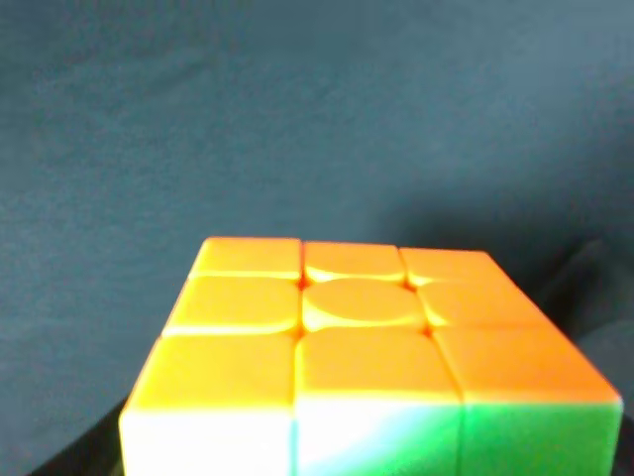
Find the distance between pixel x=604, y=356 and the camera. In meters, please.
0.250m

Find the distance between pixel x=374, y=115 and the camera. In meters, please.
0.275m

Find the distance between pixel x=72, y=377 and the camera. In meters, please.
0.276m

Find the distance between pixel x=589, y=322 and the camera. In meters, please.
0.251m

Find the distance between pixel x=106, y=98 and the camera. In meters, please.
0.267m

